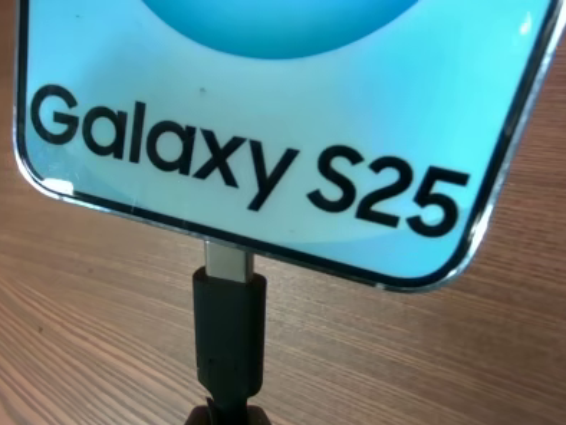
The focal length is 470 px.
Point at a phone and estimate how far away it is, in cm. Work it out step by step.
Pixel: (293, 128)
Edges: (15, 145), (515, 145)
Apparent span = 515 - 15 = 500 px
Actual span ≈ 7.0 cm
Depth = focal length × actual span / apparent span = 470 × 7.0 / 500 = 6.6 cm
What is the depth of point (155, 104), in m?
0.07
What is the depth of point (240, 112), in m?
0.06
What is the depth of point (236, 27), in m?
0.06
